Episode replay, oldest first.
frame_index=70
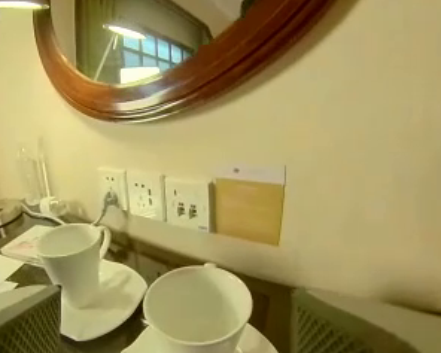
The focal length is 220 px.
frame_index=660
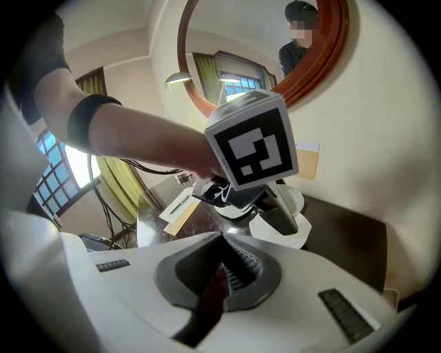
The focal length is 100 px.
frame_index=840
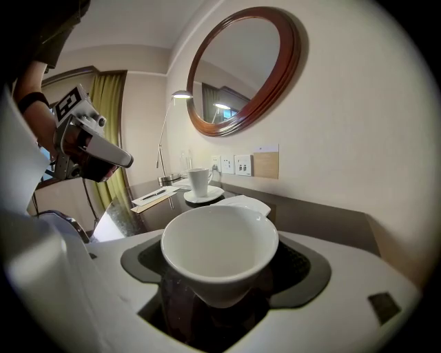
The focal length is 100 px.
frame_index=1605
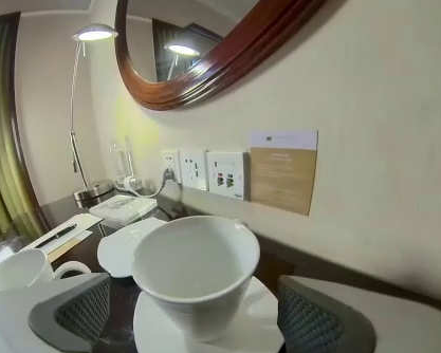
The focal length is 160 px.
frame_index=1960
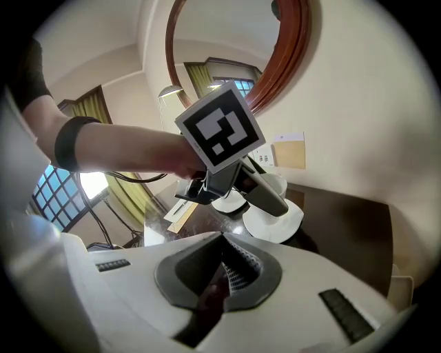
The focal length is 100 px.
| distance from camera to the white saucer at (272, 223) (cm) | 22.7 |
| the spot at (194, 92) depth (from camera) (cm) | 126.2 |
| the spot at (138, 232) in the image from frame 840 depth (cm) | 19.3 |
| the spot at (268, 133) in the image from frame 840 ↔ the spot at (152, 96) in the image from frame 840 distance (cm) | 160.5 |
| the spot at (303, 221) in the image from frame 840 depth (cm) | 18.8 |
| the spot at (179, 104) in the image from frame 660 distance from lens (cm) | 71.1 |
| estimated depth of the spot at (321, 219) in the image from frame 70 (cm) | 29.1 |
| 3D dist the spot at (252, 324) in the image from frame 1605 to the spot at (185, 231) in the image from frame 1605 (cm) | 11.0 |
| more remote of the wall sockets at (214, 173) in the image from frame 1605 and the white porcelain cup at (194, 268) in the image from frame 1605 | wall sockets |
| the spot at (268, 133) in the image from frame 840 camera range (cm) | 32.6 |
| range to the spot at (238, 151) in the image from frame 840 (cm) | 44.4 |
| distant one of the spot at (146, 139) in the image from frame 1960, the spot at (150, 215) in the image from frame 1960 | spot at (150, 215) in the image from frame 1960 |
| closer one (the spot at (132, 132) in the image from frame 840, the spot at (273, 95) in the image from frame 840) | spot at (273, 95) in the image from frame 840 |
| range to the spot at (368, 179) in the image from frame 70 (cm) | 25.7 |
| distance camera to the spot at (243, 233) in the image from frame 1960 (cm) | 25.2 |
